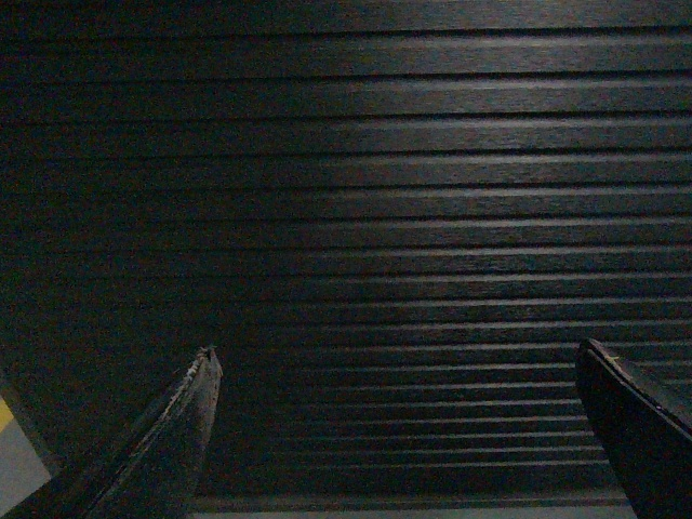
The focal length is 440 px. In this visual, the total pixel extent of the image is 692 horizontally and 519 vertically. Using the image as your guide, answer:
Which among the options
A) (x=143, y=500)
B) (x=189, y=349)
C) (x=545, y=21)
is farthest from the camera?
(x=189, y=349)

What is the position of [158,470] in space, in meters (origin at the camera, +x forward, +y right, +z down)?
(0.075, -0.034, 0.035)

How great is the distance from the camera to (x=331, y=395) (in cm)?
39.3

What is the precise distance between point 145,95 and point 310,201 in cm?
11.7

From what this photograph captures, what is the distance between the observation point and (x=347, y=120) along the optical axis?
0.268 metres

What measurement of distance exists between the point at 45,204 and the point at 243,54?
17.2 centimetres

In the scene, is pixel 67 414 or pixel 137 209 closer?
pixel 137 209

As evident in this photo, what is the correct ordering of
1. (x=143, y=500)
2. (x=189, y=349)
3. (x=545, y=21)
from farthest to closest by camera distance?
(x=189, y=349), (x=545, y=21), (x=143, y=500)

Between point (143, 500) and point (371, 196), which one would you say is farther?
point (371, 196)

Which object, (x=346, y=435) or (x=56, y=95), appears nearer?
(x=56, y=95)

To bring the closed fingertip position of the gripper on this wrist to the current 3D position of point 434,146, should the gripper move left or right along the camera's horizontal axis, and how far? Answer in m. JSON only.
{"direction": "right", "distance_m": 0.041}

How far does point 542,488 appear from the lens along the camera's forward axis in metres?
0.478

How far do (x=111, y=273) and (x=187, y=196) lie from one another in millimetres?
91

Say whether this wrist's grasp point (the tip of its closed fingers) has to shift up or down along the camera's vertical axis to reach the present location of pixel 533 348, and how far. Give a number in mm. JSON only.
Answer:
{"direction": "down", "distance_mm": 43}

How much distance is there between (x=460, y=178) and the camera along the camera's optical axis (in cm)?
28.6

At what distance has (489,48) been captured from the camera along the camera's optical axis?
0.799ft

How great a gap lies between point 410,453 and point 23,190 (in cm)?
39.5

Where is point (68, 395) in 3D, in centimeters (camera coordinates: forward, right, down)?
(38.2, -25.2, 11.1)

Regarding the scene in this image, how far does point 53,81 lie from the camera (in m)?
0.253

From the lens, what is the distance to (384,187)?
0.290 metres

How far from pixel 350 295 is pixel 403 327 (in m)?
0.053

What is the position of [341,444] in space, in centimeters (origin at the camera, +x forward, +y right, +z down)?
(43.0, -1.4, 17.3)

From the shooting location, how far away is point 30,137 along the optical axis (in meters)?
0.272

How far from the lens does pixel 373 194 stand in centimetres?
29.1

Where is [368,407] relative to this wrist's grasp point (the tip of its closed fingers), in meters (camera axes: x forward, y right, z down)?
(0.303, 0.003, 0.104)

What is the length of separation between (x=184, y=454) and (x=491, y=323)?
0.301m

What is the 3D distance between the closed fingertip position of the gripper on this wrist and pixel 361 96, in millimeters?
204
